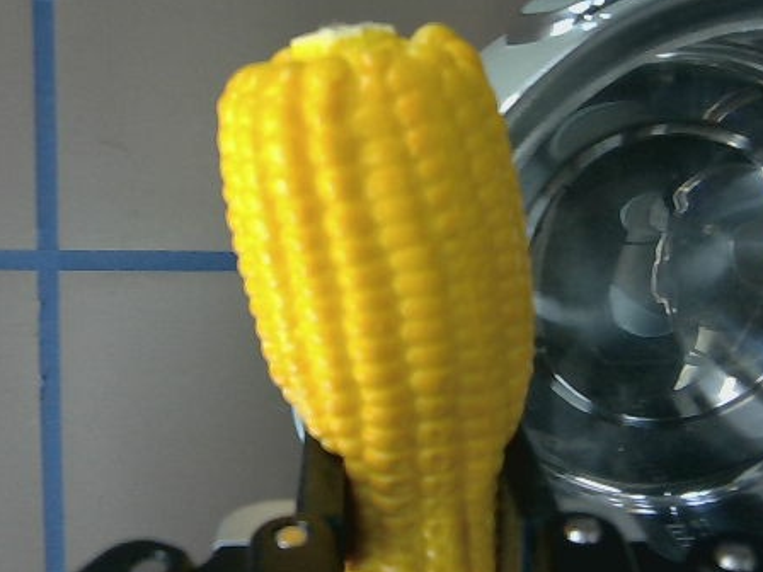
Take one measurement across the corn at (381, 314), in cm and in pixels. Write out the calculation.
Physical span ≈ 4.7 cm
Endpoints: (262, 341), (528, 282)
Apparent span = sqrt((528 - 262)^2 + (341 - 282)^2) = 272 px
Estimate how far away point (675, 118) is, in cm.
33.3
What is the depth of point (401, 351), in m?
0.126
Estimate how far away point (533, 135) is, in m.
0.243
